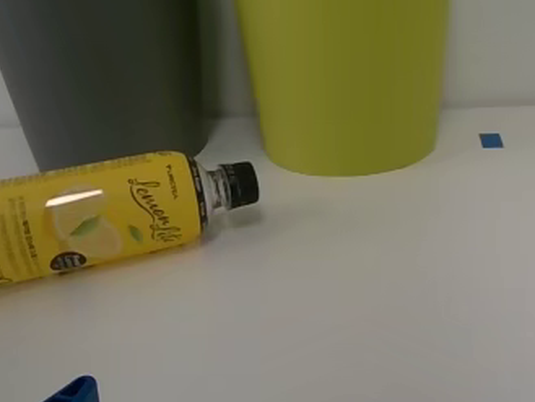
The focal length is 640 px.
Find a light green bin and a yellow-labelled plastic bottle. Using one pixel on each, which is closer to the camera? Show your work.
Light green bin: at (340, 25), depth ≈ 47.2 cm
Yellow-labelled plastic bottle: at (85, 218), depth ≈ 38.5 cm
Depths: 38.5 < 47.2
Answer: yellow-labelled plastic bottle
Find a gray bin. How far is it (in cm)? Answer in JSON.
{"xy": [85, 25], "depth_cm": 48.3}
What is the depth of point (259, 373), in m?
0.315
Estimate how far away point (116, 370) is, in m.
0.322
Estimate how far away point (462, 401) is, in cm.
29.0
